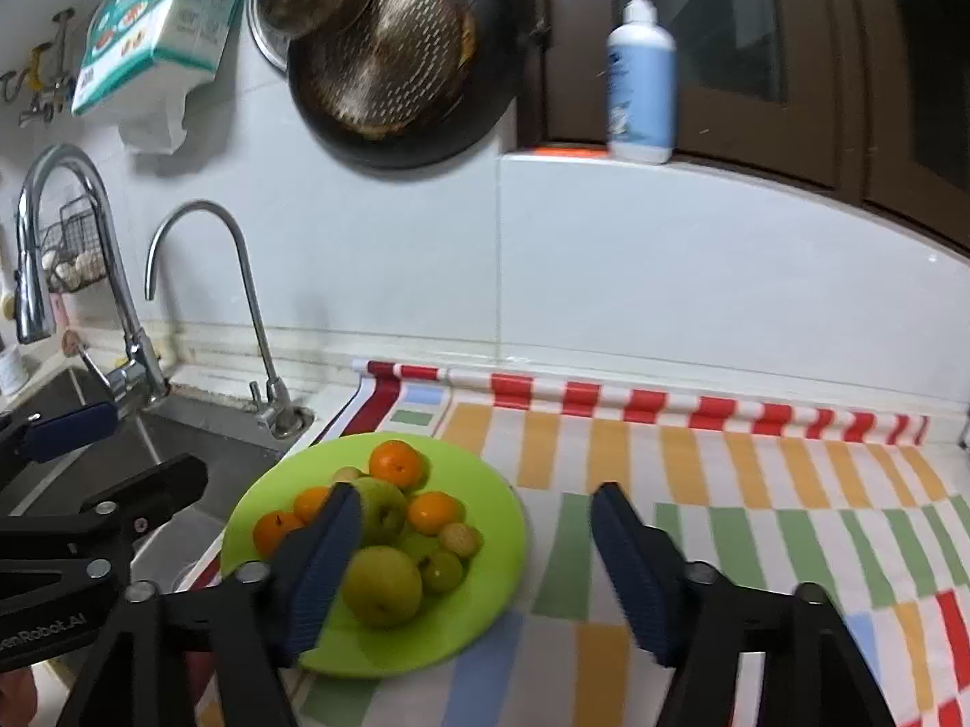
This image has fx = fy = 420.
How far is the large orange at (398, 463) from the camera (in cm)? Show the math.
Actual span ≈ 4.4 cm
Edges: (371, 451), (424, 475)
Span in the image = √((424 - 371)² + (475 - 451)²) = 58 px
Depth = focal length × actual span / span in the image = 420 × 4.4 / 58 = 31.9 cm
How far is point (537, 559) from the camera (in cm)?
27.1
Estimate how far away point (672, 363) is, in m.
0.388
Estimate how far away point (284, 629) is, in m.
0.062
